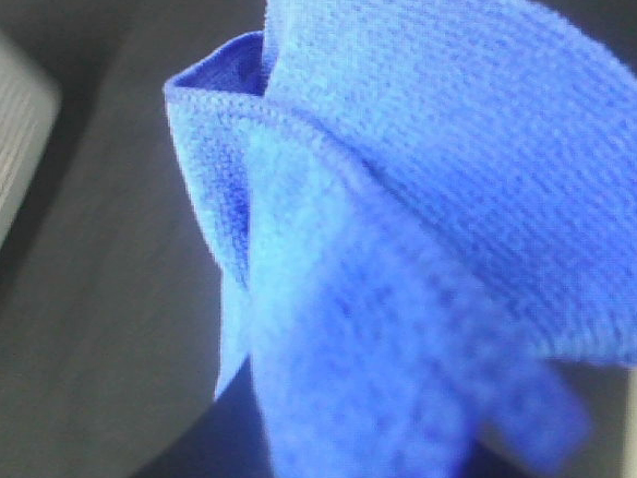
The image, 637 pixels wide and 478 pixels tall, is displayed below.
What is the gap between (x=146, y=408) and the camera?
1.622 feet

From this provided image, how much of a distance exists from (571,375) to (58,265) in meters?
0.486

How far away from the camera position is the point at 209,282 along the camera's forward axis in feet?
1.683

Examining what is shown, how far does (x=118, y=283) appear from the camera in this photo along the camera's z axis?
21.15 inches

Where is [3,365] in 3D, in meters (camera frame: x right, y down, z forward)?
(-0.312, 0.125, 0.546)

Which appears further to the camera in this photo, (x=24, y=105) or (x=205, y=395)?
(x=24, y=105)

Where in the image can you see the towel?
[419, 229]

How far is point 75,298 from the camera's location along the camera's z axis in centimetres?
54.5

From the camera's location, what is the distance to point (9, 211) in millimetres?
603

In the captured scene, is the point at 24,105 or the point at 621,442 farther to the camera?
the point at 24,105

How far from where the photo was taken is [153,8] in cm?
63.7

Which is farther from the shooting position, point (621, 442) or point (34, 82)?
point (34, 82)

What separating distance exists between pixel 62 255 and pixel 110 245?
57 millimetres

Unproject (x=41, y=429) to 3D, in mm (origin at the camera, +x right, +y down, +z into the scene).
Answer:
(-258, 177, 516)

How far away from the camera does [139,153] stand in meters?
0.581

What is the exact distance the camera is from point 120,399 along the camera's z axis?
50.3 cm

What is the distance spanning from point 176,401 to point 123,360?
0.221 ft

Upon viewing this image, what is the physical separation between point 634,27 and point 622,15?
0.016 meters
